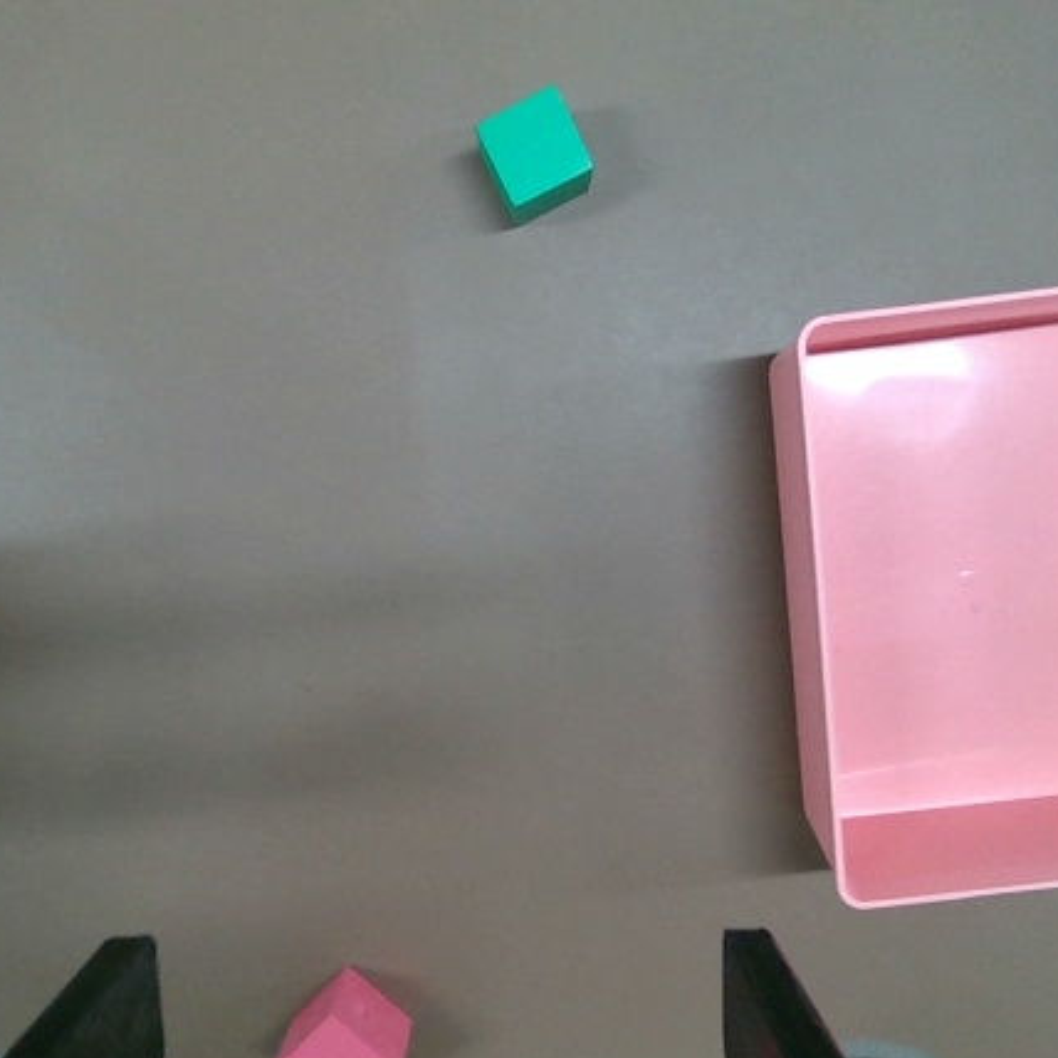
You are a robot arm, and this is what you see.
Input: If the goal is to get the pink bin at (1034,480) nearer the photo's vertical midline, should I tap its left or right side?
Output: right
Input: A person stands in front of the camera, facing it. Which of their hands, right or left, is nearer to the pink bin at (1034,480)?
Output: left
